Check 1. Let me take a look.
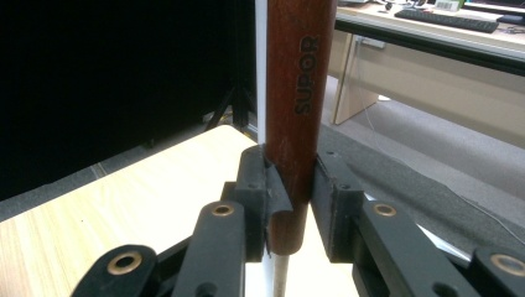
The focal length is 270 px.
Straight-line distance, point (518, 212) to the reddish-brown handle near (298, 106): 1.94 meters.
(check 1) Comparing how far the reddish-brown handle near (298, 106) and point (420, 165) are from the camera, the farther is point (420, 165).
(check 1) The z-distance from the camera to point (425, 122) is 2.12 meters.
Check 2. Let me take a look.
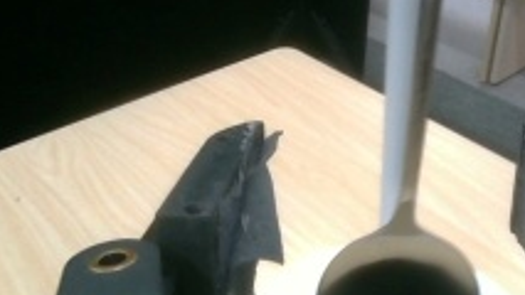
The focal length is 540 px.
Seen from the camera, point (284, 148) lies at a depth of 0.58 meters.
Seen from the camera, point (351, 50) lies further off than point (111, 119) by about 1.05 meters.
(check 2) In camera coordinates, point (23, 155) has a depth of 0.61 meters.
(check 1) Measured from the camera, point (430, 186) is 1.57 meters away.
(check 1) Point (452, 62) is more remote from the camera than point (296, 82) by 1.26 meters.
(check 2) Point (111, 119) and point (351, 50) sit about 1.18 meters from each other.
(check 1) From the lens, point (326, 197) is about 0.08 meters away.
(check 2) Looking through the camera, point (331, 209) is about 0.50 meters away.
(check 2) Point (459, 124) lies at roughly 1.79 meters from the camera.
